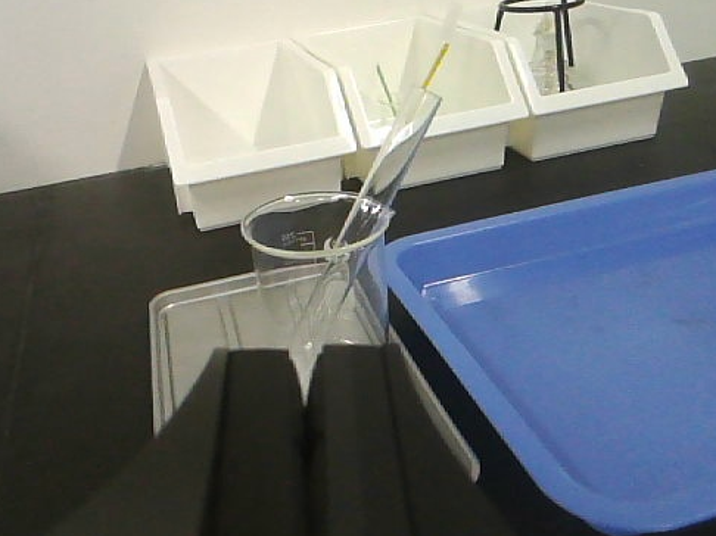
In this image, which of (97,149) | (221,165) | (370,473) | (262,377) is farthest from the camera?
(97,149)

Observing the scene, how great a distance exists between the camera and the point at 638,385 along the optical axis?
0.390 m

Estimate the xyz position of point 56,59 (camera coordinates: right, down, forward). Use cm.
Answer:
(-30.2, -20.9, 69.8)

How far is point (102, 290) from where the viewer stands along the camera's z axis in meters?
0.531

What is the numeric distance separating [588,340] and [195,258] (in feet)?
0.975

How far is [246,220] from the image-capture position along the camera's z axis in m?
0.374

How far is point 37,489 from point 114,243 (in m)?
0.279

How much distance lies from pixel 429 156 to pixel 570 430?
32.9 centimetres

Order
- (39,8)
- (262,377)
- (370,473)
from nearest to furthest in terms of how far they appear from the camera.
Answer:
(370,473) → (262,377) → (39,8)

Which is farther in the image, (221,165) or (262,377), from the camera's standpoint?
(221,165)

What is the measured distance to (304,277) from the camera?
1.143 ft

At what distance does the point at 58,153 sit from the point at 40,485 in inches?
18.41

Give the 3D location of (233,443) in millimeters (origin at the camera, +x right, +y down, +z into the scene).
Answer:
(-16, 23, 94)

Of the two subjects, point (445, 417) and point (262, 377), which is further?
point (445, 417)

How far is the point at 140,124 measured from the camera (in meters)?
0.751

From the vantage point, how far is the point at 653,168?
2.120 feet

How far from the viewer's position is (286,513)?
3.20 inches

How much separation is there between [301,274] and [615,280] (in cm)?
23.4

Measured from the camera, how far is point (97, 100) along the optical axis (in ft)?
2.386

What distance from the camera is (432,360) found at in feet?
1.372

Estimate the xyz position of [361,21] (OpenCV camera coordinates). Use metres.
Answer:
(0.004, -0.271, 0.782)

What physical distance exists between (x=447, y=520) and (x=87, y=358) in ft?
1.364

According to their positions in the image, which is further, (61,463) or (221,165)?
(221,165)
